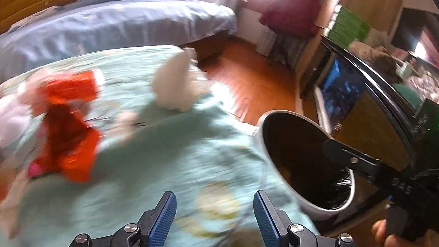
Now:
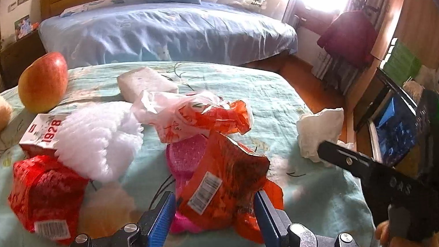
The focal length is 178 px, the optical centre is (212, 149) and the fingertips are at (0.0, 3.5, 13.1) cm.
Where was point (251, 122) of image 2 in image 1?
[98, 86]
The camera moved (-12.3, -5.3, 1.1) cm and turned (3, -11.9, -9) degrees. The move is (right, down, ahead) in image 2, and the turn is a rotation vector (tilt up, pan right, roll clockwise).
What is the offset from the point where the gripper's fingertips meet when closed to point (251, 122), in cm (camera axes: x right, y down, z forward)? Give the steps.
In image 1: (98, 86)
Lens distortion: too large to triangulate
Depth ≈ 18.1 cm
Right of the camera = (x − centre x) × depth ÷ focal length = (251 − 212) × 18.1 ÷ 178 = 4.0 cm
Down from the camera = (y − centre y) × depth ÷ focal length = (122 − 149) × 18.1 ÷ 178 = -2.7 cm
From the fingertips = (right, down, depth) − fingertips = (4.0, -2.7, 18.1) − (0.0, 3.5, 13.1) = (4.0, -6.2, 5.0) cm
Between the fingers? no
